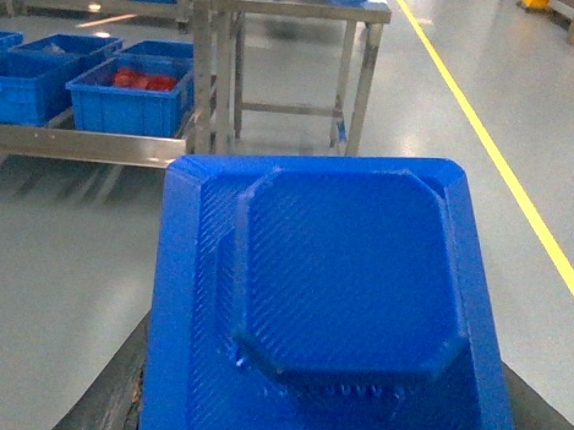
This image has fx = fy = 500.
The distance between the camera and the spot at (249, 167) comes out to 7.1 centimetres.
The real-world distance between the spot at (185, 189) and the spot at (6, 112) is approximately 181.7 centimetres.
Seen from the camera, the spot at (397, 241) lies at a depth of 6.7 centimetres.
The spot at (185, 189) sits 7.0 centimetres from the camera.
The camera is separated from the spot at (116, 90) by 152.3 centimetres.
In this image, the depth of the spot at (120, 369) is roughly 7.2 centimetres.
